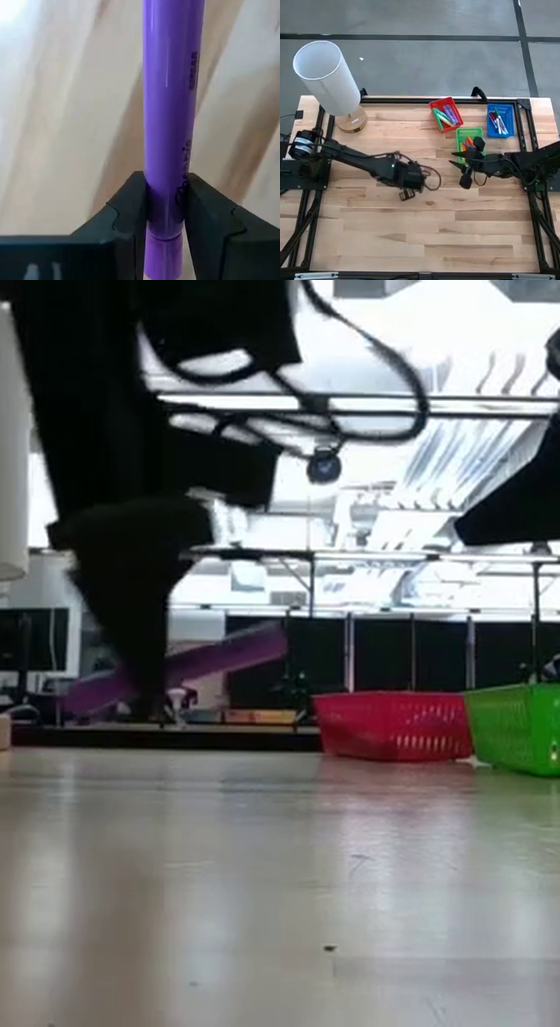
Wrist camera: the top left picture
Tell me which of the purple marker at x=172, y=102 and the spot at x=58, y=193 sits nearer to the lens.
The purple marker at x=172, y=102 is the nearer one.
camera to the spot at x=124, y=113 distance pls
15.9cm from the camera.
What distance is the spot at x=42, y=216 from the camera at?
I'd estimate 18.0cm.
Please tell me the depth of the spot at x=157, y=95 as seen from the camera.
It's roughly 7.3cm from the lens.
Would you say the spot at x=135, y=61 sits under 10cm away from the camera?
nope
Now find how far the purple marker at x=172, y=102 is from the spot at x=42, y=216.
Best guess: 14.8cm.
